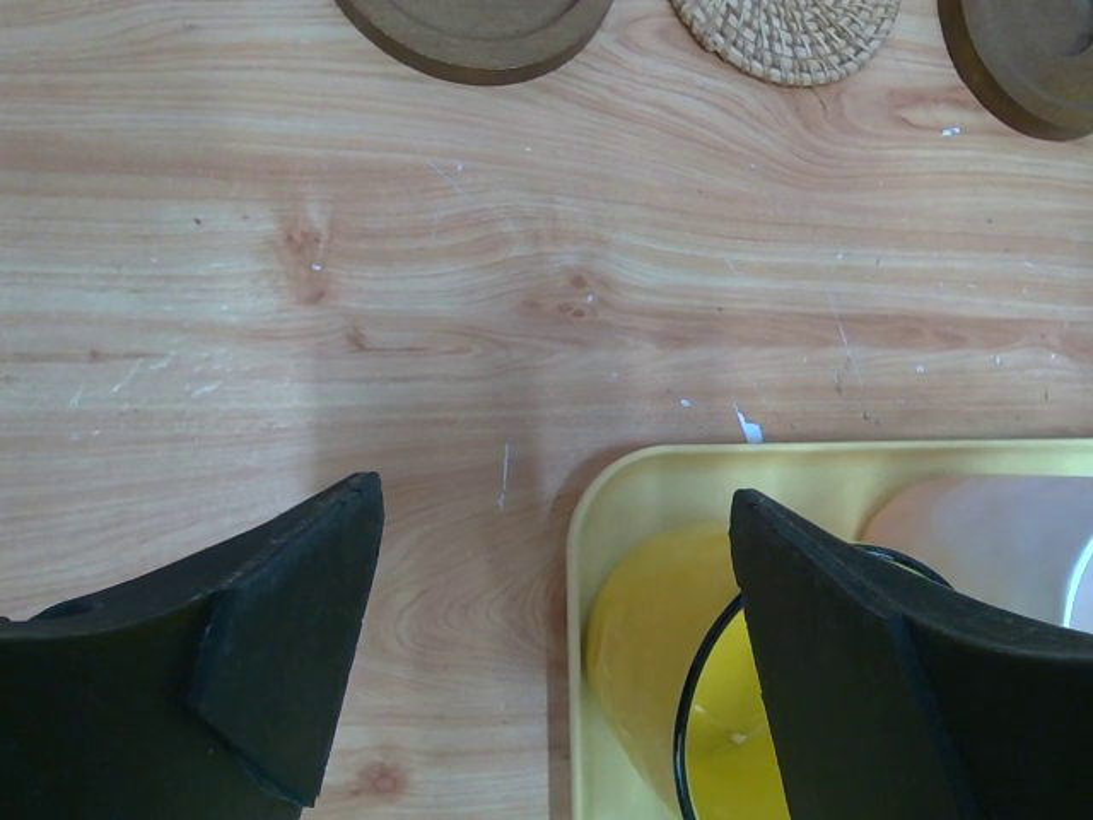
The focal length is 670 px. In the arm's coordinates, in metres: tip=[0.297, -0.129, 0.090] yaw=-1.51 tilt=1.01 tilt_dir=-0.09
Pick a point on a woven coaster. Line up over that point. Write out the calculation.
Woven coaster: pixel (779, 41)
Where the gripper would land: (502, 497)
Gap right in the image ~ 0.100 m
Gap up in the image ~ 0.176 m
Image right, in the arm's axes = (cos(yaw), sin(yaw)) = (cos(-1.51), sin(-1.51)) = (0.061, -0.998)
Image up, in the arm's axes = (-sin(yaw), cos(yaw)) = (0.998, 0.061)
Move = gap right * image right + gap up * image up = 0.100 * (0.061, -0.998) + 0.176 * (0.998, 0.061) = (0.182, -0.089) m
Goal = tip + move = (0.297, -0.129) + (0.182, -0.089) = (0.479, -0.218) m
Length of the move = sqrt(0.182**2 + (-0.089)**2) = 0.203 m
Already lined up (within 0.02 m)? 0.203 >= 0.02, so no
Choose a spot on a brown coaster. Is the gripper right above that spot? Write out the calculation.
Brown coaster: pixel (465, 41)
Where the gripper would land: (502, 497)
Gap right in the image ~ -0.020 m
Gap up in the image ~ 0.151 m
Image right, in the arm's axes = (cos(yaw), sin(yaw)) = (cos(-1.51), sin(-1.51)) = (0.061, -0.998)
Image up, in the arm's axes = (-sin(yaw), cos(yaw)) = (0.998, 0.061)
Move = gap right * image right + gap up * image up = -0.020 * (0.061, -0.998) + 0.151 * (0.998, 0.061) = (0.149, 0.029) m
Goal = tip + move = (0.297, -0.129) + (0.149, 0.029) = (0.446, -0.100) m
Length of the move = sqrt(0.149**2 + 0.029**2) = 0.152 m
Lined up (within 0.02 m)? 0.152 >= 0.02, so no
